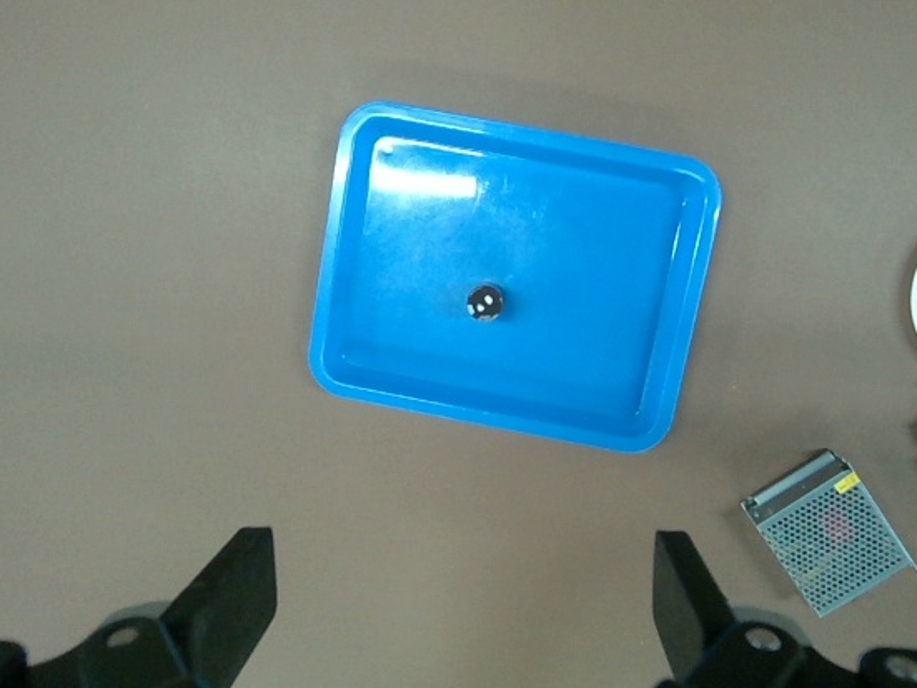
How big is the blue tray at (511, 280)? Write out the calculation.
True size ≈ 33.2 cm
Edge pixels: (325, 240), (694, 312)
Apparent size = sqrt((694 - 325)^2 + (312 - 240)^2) = 376 px
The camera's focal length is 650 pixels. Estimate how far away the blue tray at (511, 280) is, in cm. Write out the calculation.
Distance from the camera = focal length * true size / apparent size = 650 * 33.2 / 376 = 57.4 cm
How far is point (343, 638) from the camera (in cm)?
65.3
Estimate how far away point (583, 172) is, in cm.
58.2
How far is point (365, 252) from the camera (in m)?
0.599
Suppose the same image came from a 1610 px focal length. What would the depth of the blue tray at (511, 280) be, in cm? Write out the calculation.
Distance from the camera = focal length * true size / apparent size = 1610 * 33.2 / 376 = 142.2 cm
